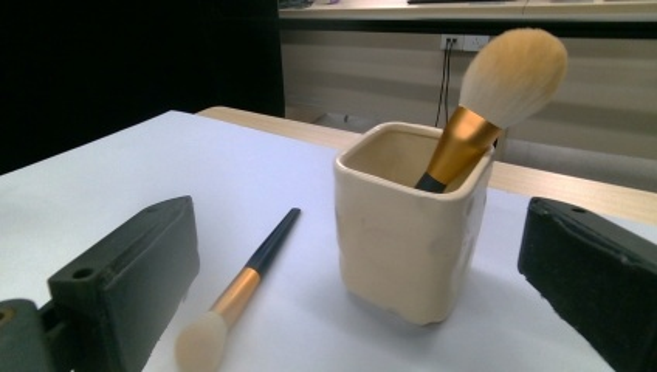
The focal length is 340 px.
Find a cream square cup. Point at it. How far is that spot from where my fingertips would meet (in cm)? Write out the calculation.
Where the fingertips would meet: at (354, 211), depth ≈ 11.2 cm
Cream square cup: at (406, 228), depth ≈ 18.0 cm
Ahead = object depth - fingertip depth = 18.0 - 11.2 = 6.8 cm
Right of the fingertips ≈ 3.4 cm
Down from the fingertips ≈ 1.4 cm
Straight-line distance = sqrt(ahead^2 + right^2 + down^2) = sqrt(6.8^2 + 3.4^2 + 1.4^2) = 7.7 cm
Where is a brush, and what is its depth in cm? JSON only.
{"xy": [516, 68], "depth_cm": 17.2}
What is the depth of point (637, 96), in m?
1.06
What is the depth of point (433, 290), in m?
0.20
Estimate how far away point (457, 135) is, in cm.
19.8
